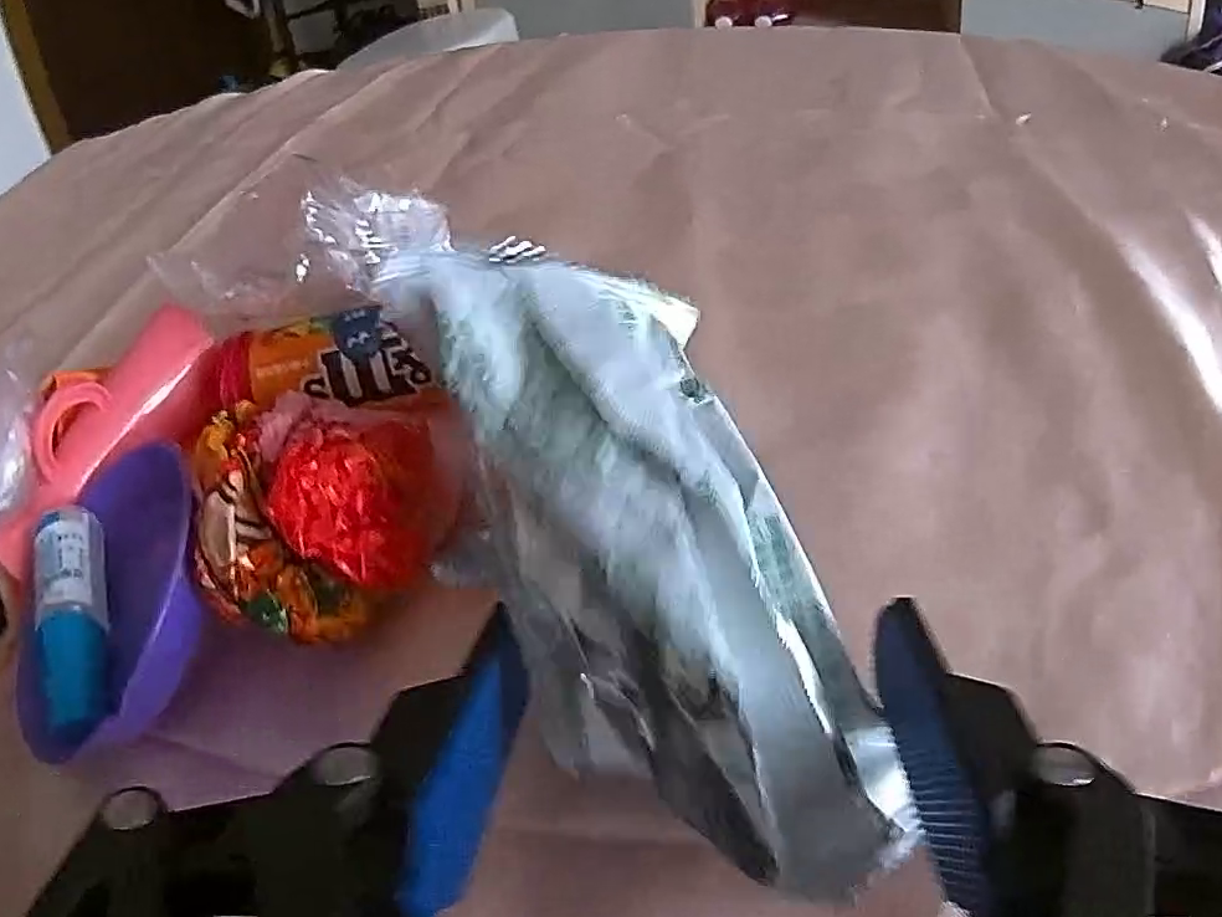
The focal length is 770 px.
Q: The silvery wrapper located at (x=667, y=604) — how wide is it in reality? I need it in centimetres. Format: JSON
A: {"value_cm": 4.3}
